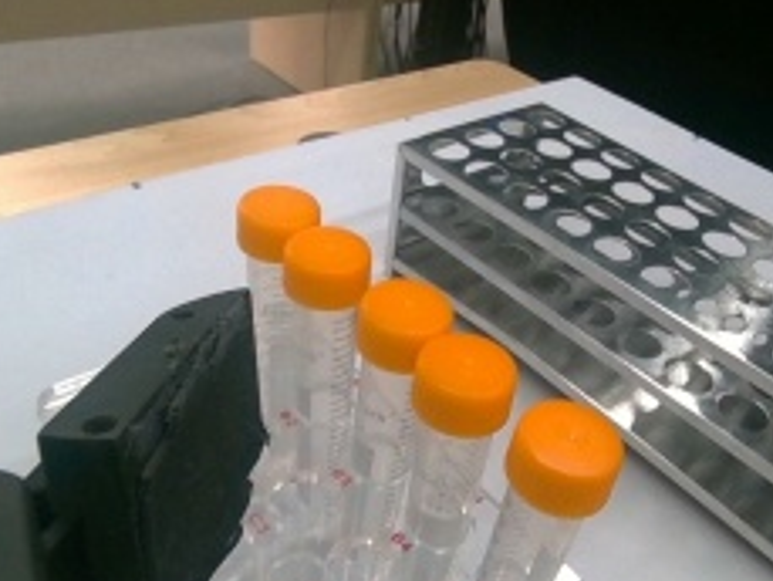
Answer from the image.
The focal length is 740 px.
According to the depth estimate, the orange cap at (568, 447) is one hundred thirty-four millimetres from the camera.
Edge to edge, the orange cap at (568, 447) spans nineteen millimetres.
